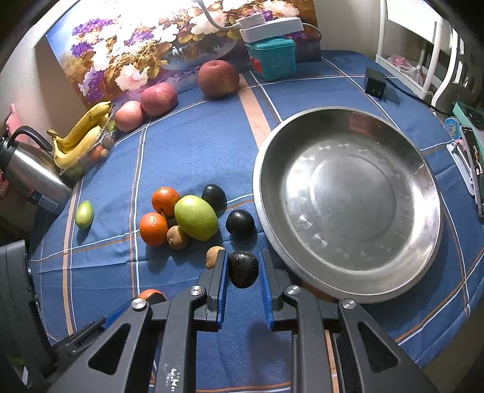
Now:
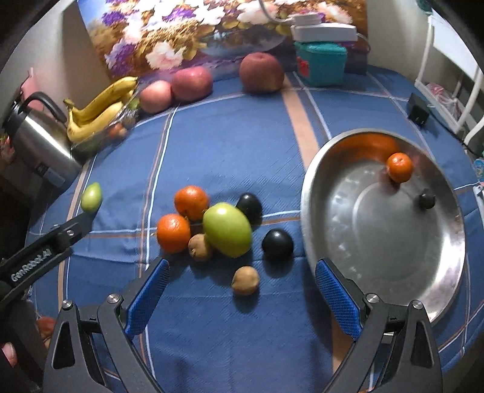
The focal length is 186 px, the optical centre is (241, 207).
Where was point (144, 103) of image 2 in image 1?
[119, 123]
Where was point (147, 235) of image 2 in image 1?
[135, 237]
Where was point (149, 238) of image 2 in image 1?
[136, 239]
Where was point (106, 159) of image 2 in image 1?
[92, 179]
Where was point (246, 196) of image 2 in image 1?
[210, 187]
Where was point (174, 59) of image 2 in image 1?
[140, 79]
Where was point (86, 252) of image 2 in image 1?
[85, 263]
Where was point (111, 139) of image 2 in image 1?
[94, 160]
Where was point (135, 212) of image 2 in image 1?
[122, 219]
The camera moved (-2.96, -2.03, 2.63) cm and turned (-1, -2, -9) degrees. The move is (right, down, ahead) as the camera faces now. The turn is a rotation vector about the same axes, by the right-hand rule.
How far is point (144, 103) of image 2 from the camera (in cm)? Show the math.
In image 1: (119, 123)
Lens distortion: too large to triangulate
Depth by eye ≈ 28.4 cm
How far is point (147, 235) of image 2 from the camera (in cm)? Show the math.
In image 1: (135, 237)
Lens distortion: too large to triangulate
Depth by eye ≈ 20.4 cm
